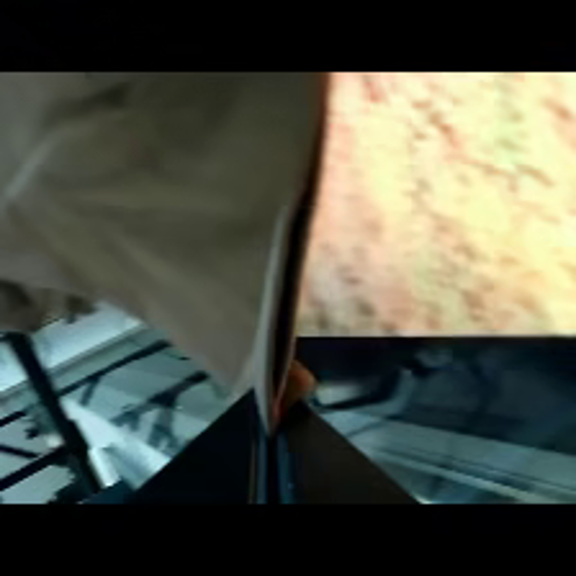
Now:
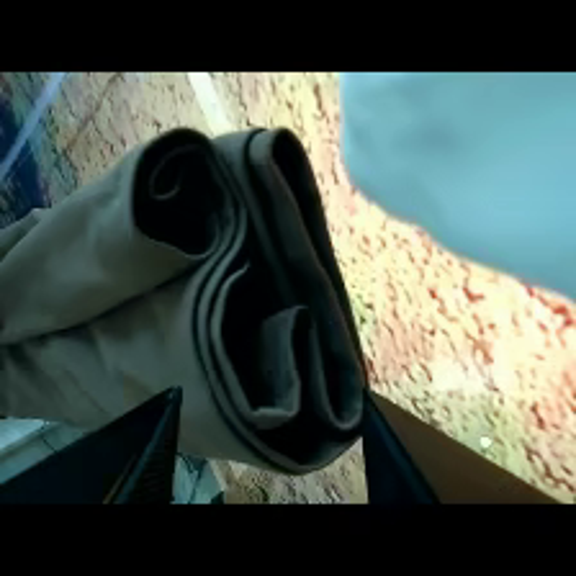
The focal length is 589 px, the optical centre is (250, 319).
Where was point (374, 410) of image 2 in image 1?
on the gripper
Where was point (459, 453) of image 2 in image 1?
on the gripper
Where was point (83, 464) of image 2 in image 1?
on the gripper
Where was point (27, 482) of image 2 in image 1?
on the gripper
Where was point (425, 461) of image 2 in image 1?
on the gripper
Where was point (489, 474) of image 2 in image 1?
on the gripper
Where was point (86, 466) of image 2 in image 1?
on the gripper
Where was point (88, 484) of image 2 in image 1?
on the gripper
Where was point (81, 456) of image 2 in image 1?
on the gripper
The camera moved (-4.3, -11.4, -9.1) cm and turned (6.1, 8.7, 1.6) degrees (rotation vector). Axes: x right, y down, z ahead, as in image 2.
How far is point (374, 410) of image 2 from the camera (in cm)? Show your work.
In image 1: it moves with the camera, so can't triangulate
Estimated depth ≈ 18.5 cm
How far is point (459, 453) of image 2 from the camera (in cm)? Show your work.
In image 1: it moves with the camera, so can't triangulate
Estimated depth ≈ 14.9 cm
